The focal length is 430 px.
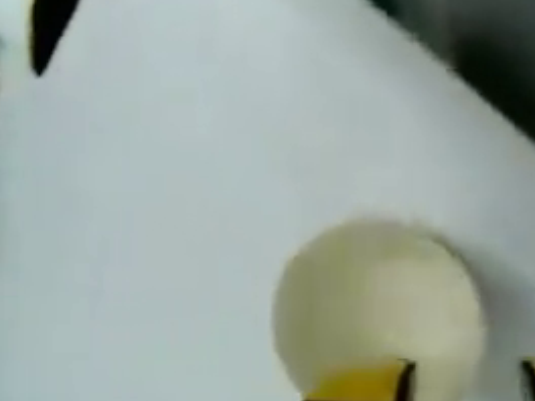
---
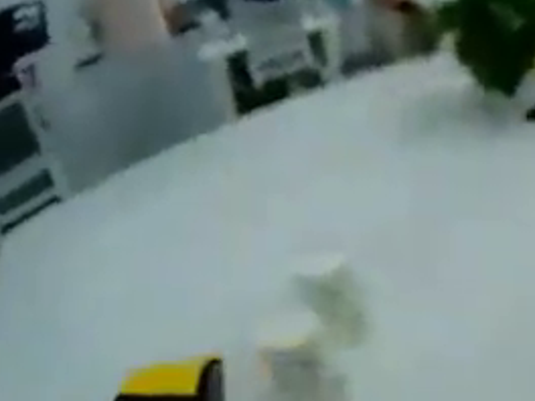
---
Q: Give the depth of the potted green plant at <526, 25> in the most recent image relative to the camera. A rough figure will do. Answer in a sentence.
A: The potted green plant at <526, 25> in the most recent image sits 23 in from the camera.
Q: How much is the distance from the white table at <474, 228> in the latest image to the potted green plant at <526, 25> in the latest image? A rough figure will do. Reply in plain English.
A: Straight-line distance, the white table at <474, 228> in the latest image to the potted green plant at <526, 25> in the latest image: 16 in.
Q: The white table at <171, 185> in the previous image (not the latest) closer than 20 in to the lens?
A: yes
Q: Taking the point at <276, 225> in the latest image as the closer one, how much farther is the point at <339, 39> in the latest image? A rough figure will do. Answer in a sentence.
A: The depth of the point at <339, 39> in the latest image exceeds that of the point at <276, 225> in the latest image by 89 in.
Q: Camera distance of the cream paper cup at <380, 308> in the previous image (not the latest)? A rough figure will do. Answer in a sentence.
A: In camera coordinates, the cream paper cup at <380, 308> in the previous image (not the latest) has a depth of 5 in.
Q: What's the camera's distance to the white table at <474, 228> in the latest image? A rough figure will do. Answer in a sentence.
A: From the lens, the white table at <474, 228> in the latest image is about 18 in away.
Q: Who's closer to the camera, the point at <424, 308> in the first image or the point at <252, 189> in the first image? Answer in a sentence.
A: Depth-wise, of the point at <424, 308> in the first image and the point at <252, 189> in the first image, the nearer is the point at <424, 308> in the first image.
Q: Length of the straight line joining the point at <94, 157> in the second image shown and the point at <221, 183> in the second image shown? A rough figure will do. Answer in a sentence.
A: Between the point at <94, 157> in the second image shown and the point at <221, 183> in the second image shown, the distance is 17 in.
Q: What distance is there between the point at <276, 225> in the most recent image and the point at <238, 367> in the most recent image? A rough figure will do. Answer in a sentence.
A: The estimated distance from the point at <238, 367> in the most recent image to the point at <276, 225> in the most recent image is 10 in.
